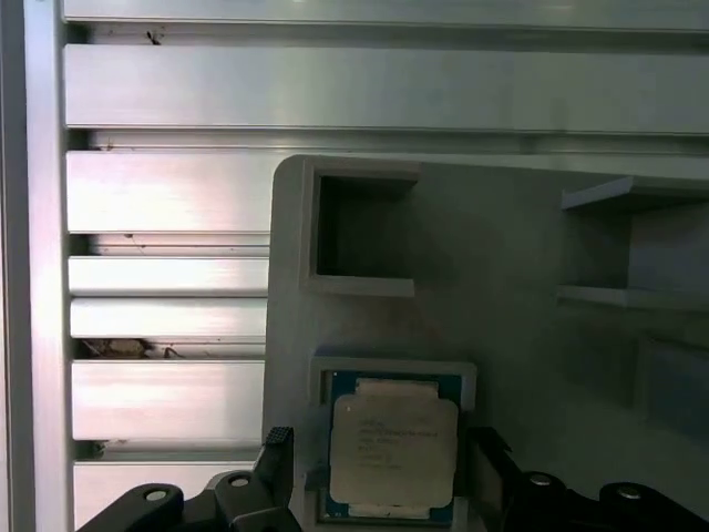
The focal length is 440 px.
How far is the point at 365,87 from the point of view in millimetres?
166

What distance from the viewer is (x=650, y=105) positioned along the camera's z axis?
0.169 metres

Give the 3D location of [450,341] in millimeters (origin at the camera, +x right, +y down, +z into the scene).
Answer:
(36, 26, 163)

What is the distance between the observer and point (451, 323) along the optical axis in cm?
16.3

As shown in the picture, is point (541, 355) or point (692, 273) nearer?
point (692, 273)

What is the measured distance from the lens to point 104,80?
0.538 feet

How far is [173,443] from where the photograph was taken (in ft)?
0.559

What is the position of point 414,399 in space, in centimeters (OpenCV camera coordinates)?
(2.1, 4.4, 15.0)

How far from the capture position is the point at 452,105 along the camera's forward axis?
16.7 cm

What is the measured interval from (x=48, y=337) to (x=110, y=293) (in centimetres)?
2.9

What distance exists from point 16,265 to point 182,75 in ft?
0.316

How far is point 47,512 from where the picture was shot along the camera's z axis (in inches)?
6.65

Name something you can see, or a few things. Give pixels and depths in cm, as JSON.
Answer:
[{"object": "cpu", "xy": [393, 449], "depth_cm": 15.0}]

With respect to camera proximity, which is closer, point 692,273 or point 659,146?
point 692,273

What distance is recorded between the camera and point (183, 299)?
0.168 m

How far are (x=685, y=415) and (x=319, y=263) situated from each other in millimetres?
132

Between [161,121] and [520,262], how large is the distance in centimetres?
14.5
